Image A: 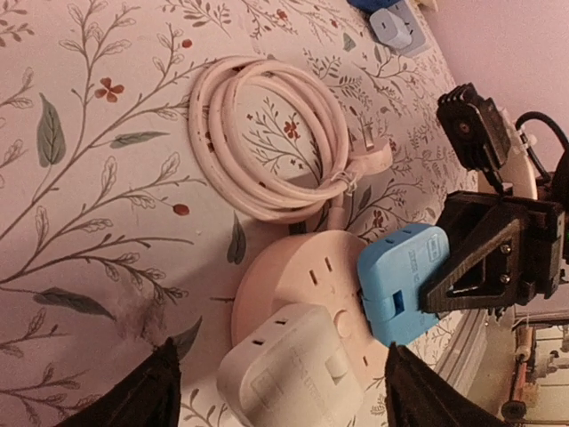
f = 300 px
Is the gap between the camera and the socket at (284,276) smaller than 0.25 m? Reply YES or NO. YES
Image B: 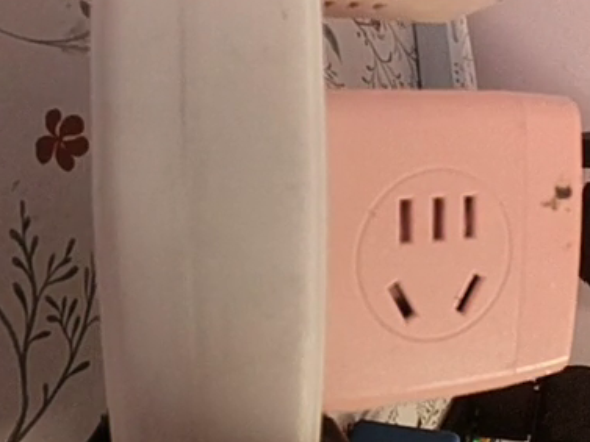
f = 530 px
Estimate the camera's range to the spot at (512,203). about 0.094 m
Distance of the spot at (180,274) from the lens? about 0.064 m
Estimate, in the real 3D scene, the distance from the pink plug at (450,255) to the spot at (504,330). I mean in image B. about 0.021 m
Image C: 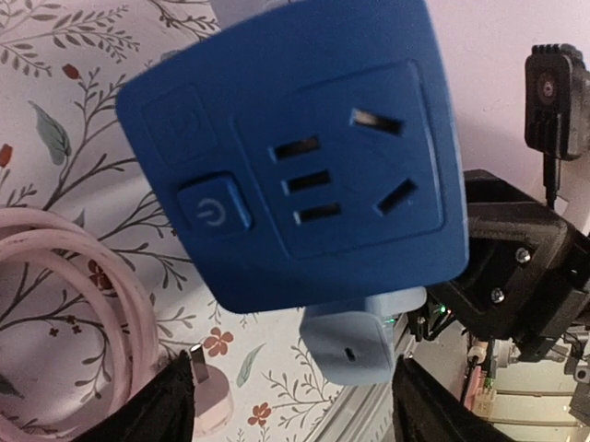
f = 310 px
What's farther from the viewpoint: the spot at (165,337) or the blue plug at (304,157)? the spot at (165,337)
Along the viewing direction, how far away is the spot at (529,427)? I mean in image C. about 3.001 m
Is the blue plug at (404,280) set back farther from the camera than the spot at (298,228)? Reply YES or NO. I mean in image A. NO
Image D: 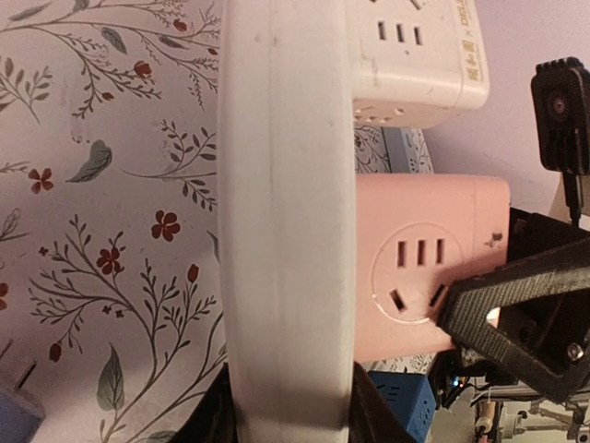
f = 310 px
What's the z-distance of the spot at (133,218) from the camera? about 0.142 m
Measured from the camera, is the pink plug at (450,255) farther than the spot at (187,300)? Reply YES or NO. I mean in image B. YES
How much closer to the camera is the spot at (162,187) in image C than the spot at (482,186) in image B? 0.032 m
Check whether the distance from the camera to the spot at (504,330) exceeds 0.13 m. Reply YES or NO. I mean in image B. NO
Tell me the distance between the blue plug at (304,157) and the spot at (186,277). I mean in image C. about 0.119 m
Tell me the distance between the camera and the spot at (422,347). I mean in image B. about 0.093 m
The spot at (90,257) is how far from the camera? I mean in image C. about 0.115 m
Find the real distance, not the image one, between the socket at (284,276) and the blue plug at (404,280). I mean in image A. about 0.066 m
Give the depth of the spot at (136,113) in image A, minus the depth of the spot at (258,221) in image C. 0.068 m
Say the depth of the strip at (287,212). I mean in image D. about 0.064 m
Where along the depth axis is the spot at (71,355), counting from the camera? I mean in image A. about 0.092 m
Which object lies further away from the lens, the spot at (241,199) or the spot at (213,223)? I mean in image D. the spot at (213,223)
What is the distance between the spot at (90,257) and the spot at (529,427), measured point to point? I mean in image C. about 5.586 m
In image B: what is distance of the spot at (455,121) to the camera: about 0.090 m
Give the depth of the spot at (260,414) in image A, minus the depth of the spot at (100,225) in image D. -0.038 m
